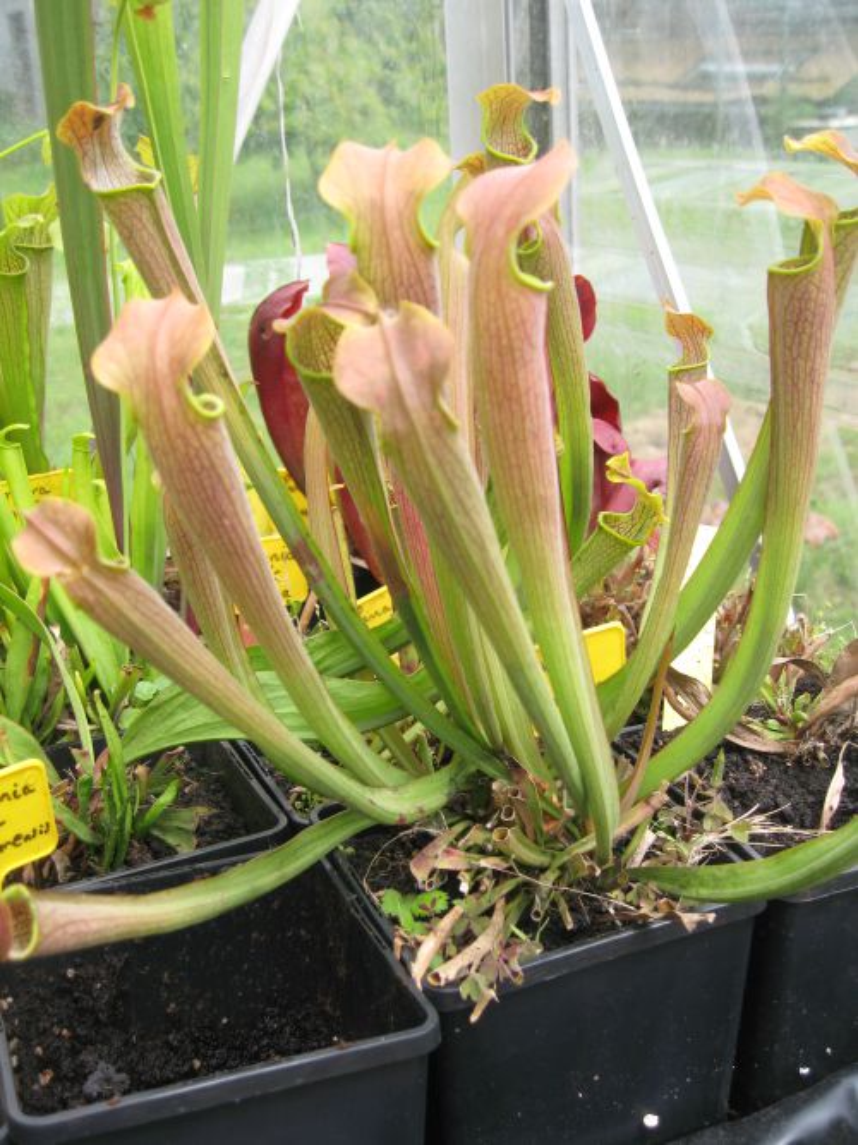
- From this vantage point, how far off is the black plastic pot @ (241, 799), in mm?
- 603 mm
